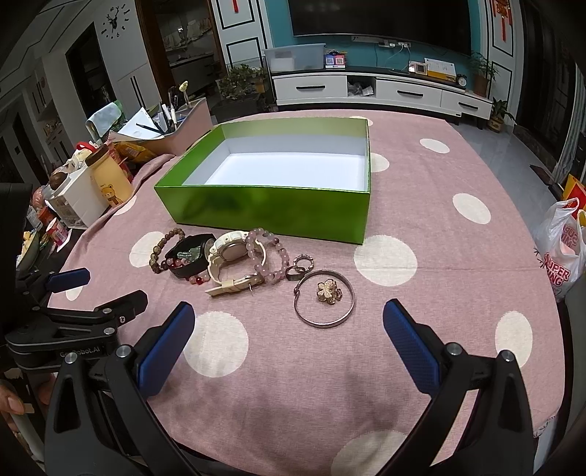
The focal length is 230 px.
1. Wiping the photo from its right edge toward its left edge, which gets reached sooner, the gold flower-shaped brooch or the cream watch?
the gold flower-shaped brooch
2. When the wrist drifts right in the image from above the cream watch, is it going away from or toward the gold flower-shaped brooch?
toward
